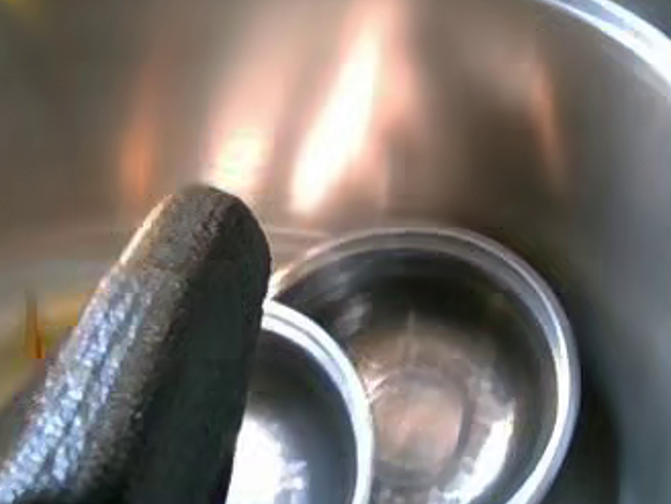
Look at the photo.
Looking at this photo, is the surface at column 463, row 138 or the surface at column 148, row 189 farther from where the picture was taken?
the surface at column 148, row 189
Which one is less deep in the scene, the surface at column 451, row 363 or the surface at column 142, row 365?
the surface at column 142, row 365
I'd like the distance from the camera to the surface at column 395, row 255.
42.3 cm
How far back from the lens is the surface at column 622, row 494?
33.1 cm
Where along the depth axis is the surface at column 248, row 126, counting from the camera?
41.2 cm
